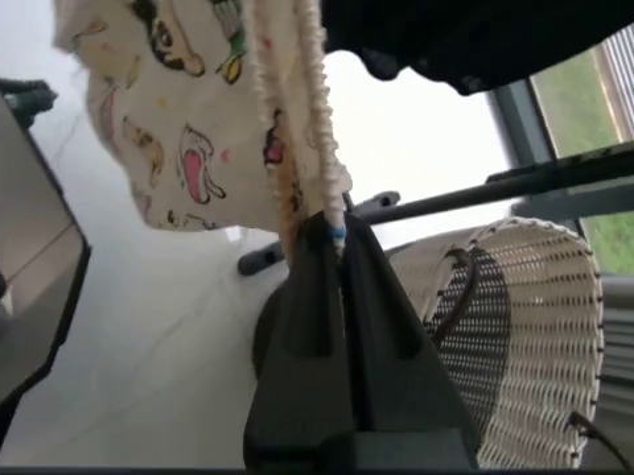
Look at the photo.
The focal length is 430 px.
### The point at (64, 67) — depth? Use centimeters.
approx. 71 cm

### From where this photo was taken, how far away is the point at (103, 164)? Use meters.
approx. 0.74 m

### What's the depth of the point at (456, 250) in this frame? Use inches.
approx. 21 in

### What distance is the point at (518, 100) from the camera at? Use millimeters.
approx. 1255 mm

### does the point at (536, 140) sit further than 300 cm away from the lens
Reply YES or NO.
NO

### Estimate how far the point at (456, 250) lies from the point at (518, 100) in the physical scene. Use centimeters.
approx. 93 cm

